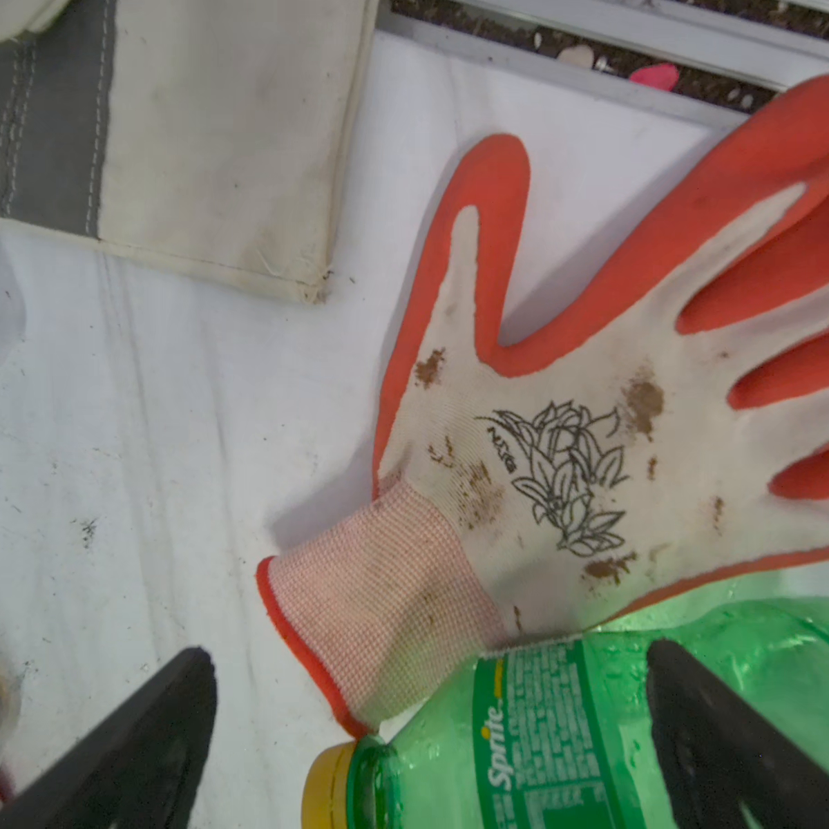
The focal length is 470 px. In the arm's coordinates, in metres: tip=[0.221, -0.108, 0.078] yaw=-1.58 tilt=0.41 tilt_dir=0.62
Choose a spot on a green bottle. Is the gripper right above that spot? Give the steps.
Green bottle: pixel (544, 733)
Going straight down, the gripper lands at: (462, 548)
Offset right in the image ≈ 0.025 m
Offset up in the image ≈ -0.028 m
Image right, in the arm's axes = (cos(yaw), sin(yaw)) = (cos(-1.58), sin(-1.58)) = (-0.009, -1.000)
Image up, in the arm's axes = (-sin(yaw), cos(yaw)) = (1.000, -0.009)
Move = offset right · image right + offset up · image up = 0.025 · (-0.009, -1.000) + (-0.028) · (1.000, -0.009) = (-0.028, -0.025) m
New position = tip + move = (0.221, -0.108) + (-0.028, -0.025) = (0.193, -0.133) m
Length of the move = √((-0.028)² + (-0.025)²) = 0.038 m
Lined up (within 0.02 m)? 0.038 ≥ 0.02, so no
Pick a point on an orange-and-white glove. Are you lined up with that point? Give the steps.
Orange-and-white glove: pixel (595, 430)
Going straight down, the gripper lands at: (462, 548)
Offset right in the image ≈ 0.037 m
Offset up in the image ≈ 0.037 m
Image right, in the arm's axes = (cos(yaw), sin(yaw)) = (cos(-1.58), sin(-1.58)) = (-0.009, -1.000)
Image up, in the arm's axes = (-sin(yaw), cos(yaw)) = (1.000, -0.009)
Move = offset right · image right + offset up · image up = 0.037 · (-0.009, -1.000) + 0.037 · (1.000, -0.009) = (0.037, -0.037) m
New position = tip + move = (0.221, -0.108) + (0.037, -0.037) = (0.258, -0.145) m
Length of the move = √(0.037² + (-0.037)²) = 0.052 m
Lined up (within 0.02 m)? 0.052 ≥ 0.02, so no
